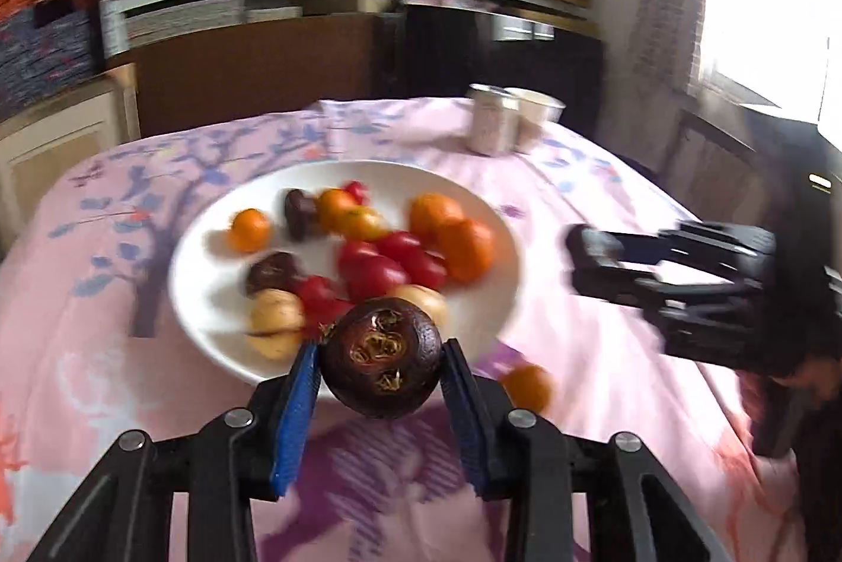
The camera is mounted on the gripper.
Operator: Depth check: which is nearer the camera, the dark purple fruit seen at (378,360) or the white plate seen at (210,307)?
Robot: Pretty sure it's the dark purple fruit.
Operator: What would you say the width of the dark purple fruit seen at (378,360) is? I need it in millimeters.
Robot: I'd put it at 39 mm.
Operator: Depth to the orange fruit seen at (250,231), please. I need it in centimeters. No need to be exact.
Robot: The depth is 27 cm.
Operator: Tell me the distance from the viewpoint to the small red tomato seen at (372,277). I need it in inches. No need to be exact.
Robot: About 9 in from the camera.
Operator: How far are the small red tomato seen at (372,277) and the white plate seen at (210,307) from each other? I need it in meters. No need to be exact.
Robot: Close to 0.11 m.
